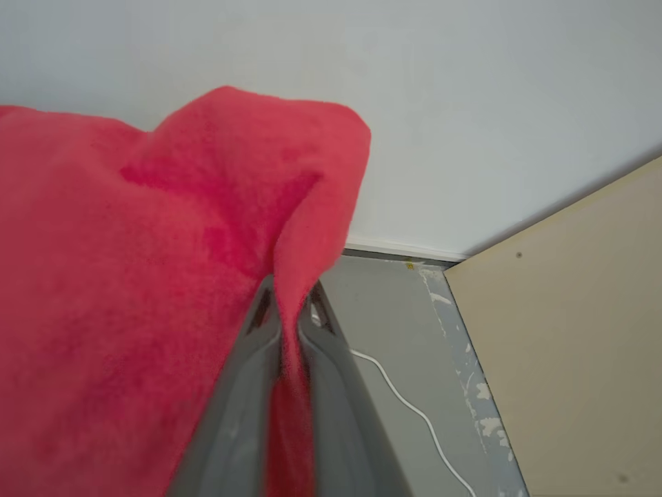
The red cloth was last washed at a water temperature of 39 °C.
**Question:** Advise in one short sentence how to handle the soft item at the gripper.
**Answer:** Pinch the red fabric firmly and move it slowly so it doesn't slip or snag.

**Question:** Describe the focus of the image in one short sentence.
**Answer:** The gripper fingers close to the camera look blurry, while the background is somewhat clearer.

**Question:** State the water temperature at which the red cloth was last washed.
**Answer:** 39 °C

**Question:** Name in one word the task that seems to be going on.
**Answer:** Lifting

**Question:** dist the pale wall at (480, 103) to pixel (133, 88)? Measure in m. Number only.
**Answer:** 0.412

